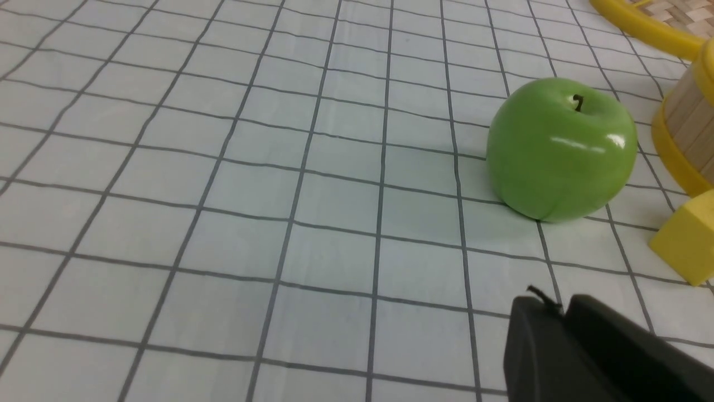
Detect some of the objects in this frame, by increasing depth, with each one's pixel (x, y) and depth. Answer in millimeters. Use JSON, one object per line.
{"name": "green apple", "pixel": [558, 149], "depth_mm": 262}
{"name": "yellow block", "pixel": [685, 242], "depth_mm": 280}
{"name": "wooden cylinder", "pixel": [689, 115], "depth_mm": 352}

